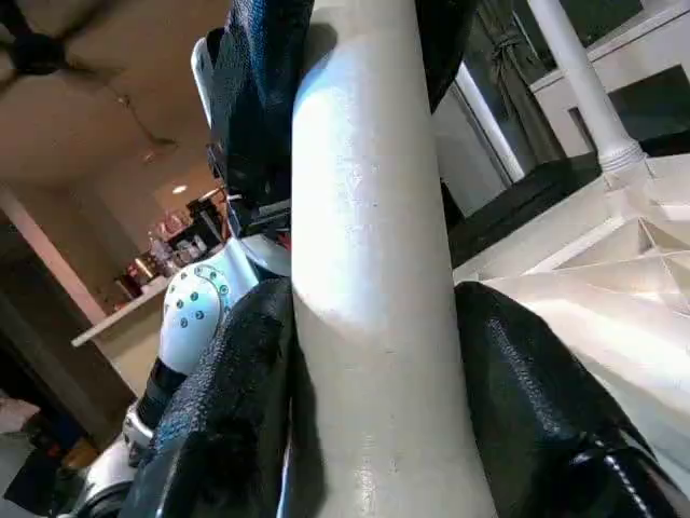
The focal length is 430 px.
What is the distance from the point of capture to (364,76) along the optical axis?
11.4cm

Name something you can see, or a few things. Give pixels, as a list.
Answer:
- leg (377,271)
